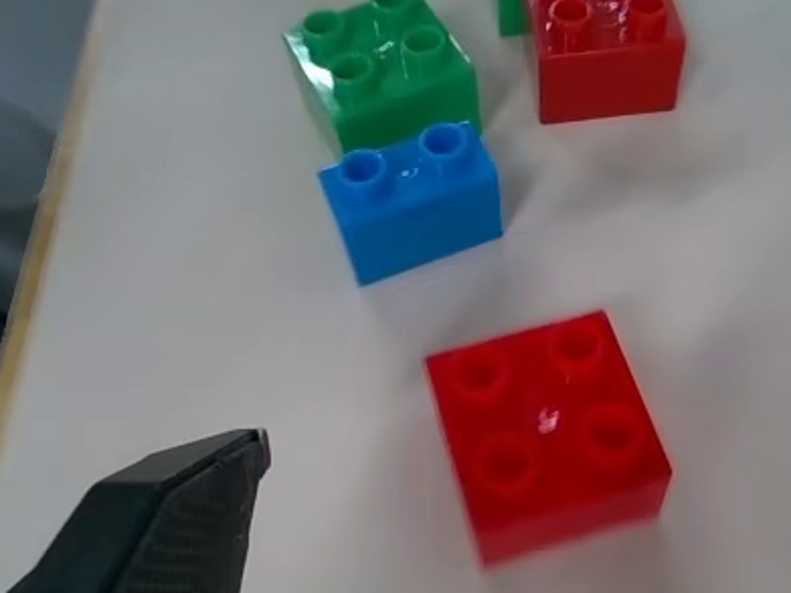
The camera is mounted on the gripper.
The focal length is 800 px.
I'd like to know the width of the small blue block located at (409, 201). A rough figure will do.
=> Around 3cm across.
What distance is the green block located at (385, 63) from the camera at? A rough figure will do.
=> I'd estimate 17cm.
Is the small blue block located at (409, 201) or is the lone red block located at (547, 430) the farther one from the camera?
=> My answer is the small blue block.
